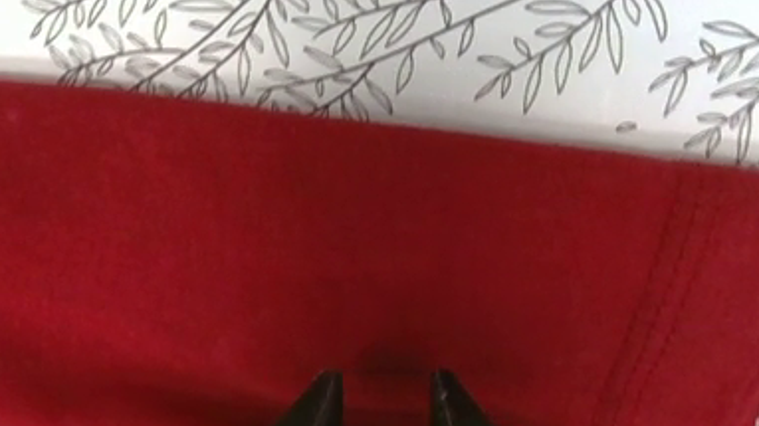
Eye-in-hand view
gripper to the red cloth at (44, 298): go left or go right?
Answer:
Should be left.
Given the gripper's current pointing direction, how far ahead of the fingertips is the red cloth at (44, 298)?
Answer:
The red cloth at (44, 298): 0.6 inches.
